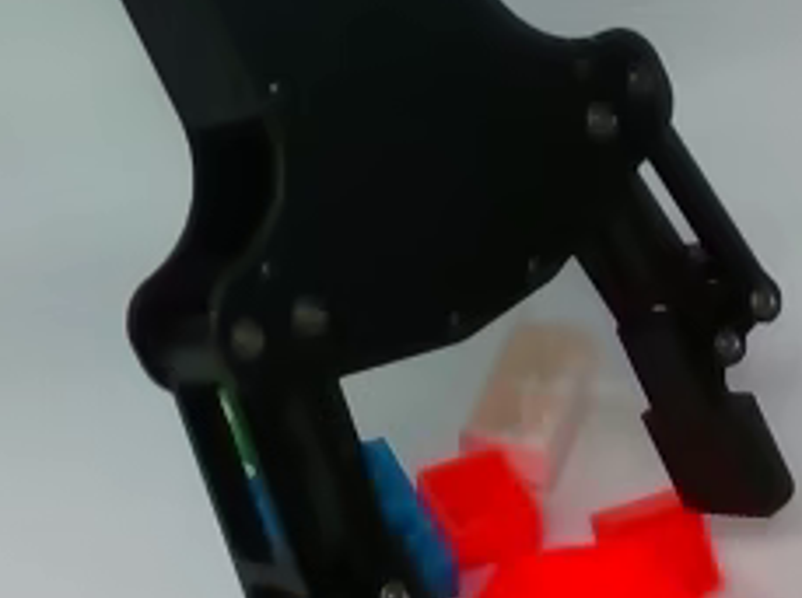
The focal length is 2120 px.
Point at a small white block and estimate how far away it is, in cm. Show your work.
Location: (534, 400)
Opposite edges: (488, 377), (581, 420)
Apparent size = sqrt((581 - 488)^2 + (420 - 377)^2) = 102 px
Actual size: about 1.8 cm
Distance = focal length * actual size / apparent size = 2120 * 1.8 / 102 = 37.4 cm
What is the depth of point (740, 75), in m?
0.461
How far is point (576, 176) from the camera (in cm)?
29.2
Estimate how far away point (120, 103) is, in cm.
48.5
